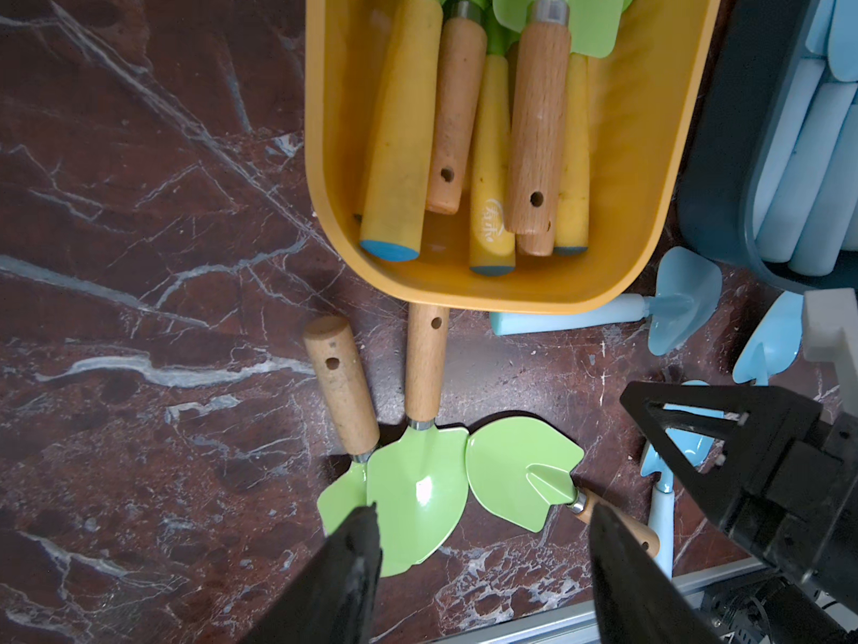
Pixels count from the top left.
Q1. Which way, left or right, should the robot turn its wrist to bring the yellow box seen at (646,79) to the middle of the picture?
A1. right

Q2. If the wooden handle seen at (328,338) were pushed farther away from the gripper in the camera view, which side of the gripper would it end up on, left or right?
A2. left

